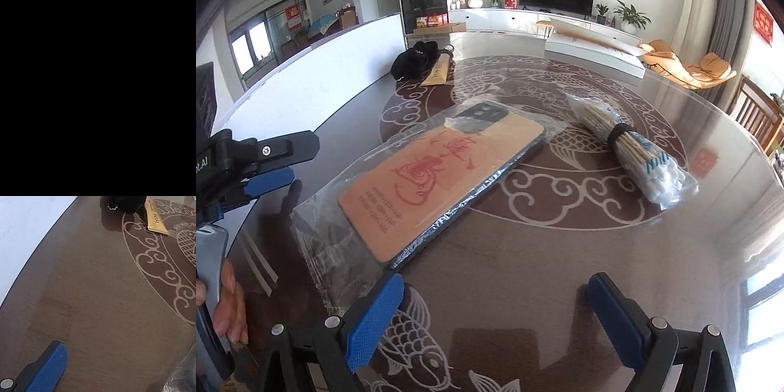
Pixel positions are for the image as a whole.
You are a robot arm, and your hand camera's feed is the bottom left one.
How much distance separates the camera from the dark table at (x=94, y=297)? -> 156 mm
How much distance separates the camera from the point at (x=125, y=211)? -> 249 mm
How much distance separates the camera from the point at (x=194, y=303)? -> 179 mm
How much distance separates the camera from the point at (x=157, y=358)? -> 135 mm
